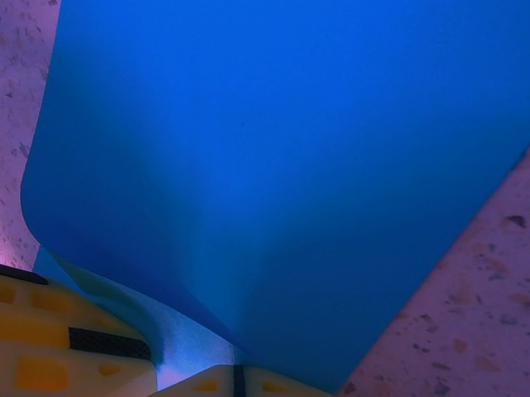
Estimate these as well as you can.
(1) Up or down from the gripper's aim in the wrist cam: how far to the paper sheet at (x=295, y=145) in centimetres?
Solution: up 5.7 centimeters
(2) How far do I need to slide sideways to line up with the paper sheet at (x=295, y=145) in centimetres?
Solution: right 0.9 centimeters
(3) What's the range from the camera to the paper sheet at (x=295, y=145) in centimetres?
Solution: 6.9 centimeters
